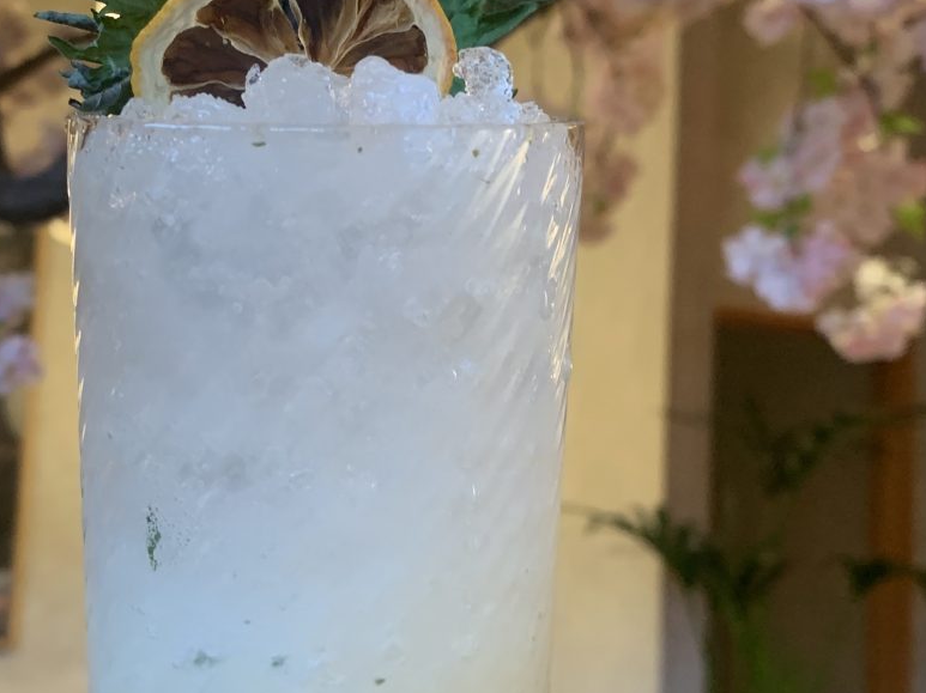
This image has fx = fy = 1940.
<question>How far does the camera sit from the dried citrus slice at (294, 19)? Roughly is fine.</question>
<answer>30 cm</answer>
